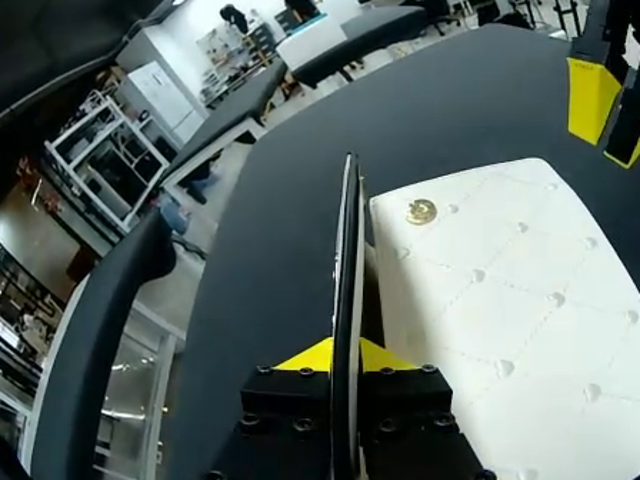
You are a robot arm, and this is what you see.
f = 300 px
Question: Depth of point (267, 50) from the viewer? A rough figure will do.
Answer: 4.3 meters.

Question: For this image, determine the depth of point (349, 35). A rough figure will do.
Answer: 1.3 meters.

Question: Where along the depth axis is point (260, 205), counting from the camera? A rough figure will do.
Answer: 0.5 meters.

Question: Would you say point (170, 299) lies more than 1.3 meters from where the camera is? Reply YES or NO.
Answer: YES.

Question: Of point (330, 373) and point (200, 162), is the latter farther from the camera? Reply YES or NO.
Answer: YES.

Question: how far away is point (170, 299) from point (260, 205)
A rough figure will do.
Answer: 2.2 meters.

